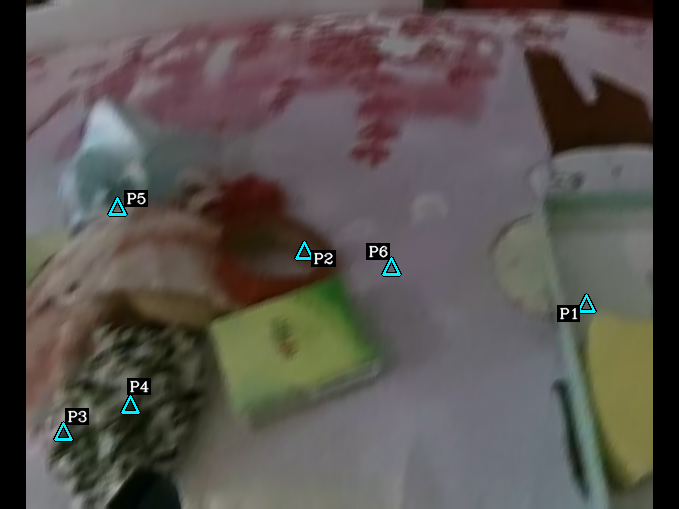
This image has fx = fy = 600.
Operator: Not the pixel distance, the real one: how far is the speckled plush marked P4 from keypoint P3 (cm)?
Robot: 3.3 centimeters.
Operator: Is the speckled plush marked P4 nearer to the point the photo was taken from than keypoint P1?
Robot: Yes.
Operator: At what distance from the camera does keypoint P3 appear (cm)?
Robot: 22.3 centimeters.
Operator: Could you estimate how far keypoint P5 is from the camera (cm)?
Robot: 25.5 centimeters.
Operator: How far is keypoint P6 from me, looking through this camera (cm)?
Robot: 29.9 centimeters.
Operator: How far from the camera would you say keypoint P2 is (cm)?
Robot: 29.4 centimeters.
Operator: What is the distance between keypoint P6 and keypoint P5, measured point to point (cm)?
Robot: 13.6 centimeters.
